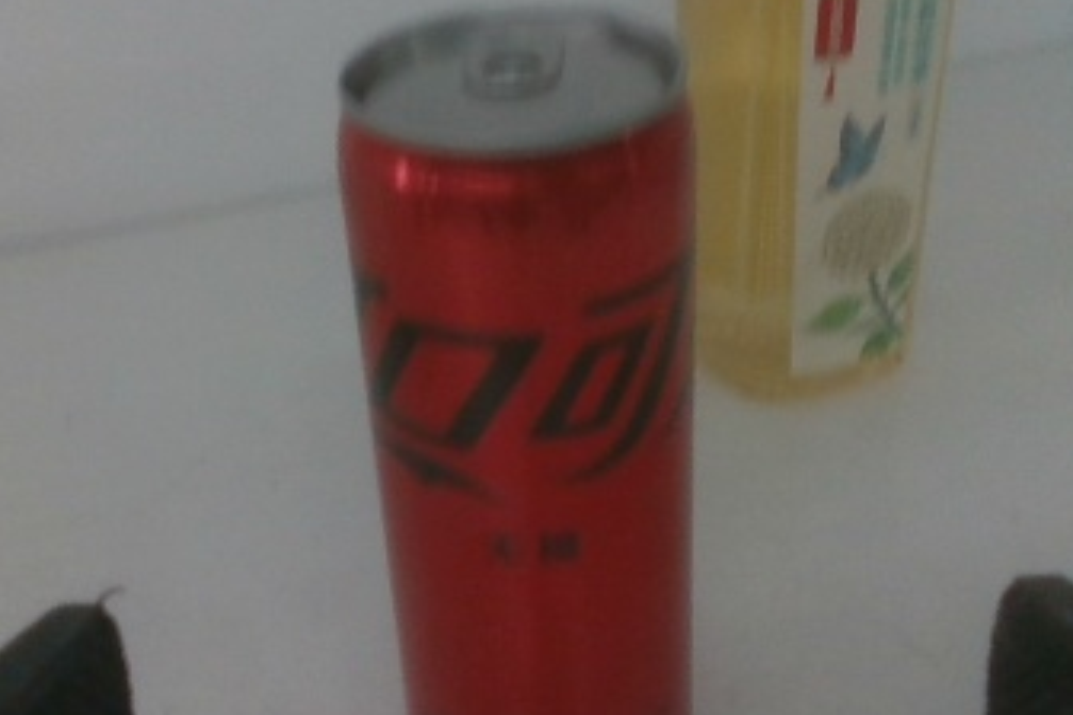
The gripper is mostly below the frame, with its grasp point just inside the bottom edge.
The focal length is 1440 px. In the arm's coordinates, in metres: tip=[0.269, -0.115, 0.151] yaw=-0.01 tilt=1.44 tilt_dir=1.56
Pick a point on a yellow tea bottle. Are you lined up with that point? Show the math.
Yellow tea bottle: pixel (815, 75)
Going straight down, the gripper lands: below the image
Error right in the image ≈ 0.072 m
Error up in the image ≈ 0.245 m
Image right, in the arm's axes = (cos(yaw), sin(yaw)) = (cos(-0.01), sin(-0.01)) = (1.000, -0.010)
Image up, in the arm's axes = (-sin(yaw), cos(yaw)) = (0.010, 1.000)
Move = error right × image right + error up × image up = 0.072 × (1.000, -0.010) + 0.245 × (0.010, 1.000) = (0.074, 0.244) m
Goal = tip + move = (0.269, -0.115) + (0.074, 0.244) = (0.343, 0.129) m
Distance to move = √(0.074² + 0.244²) = 0.255 m
Lined up (within 0.02 m)? 0.255 ≥ 0.02, so no
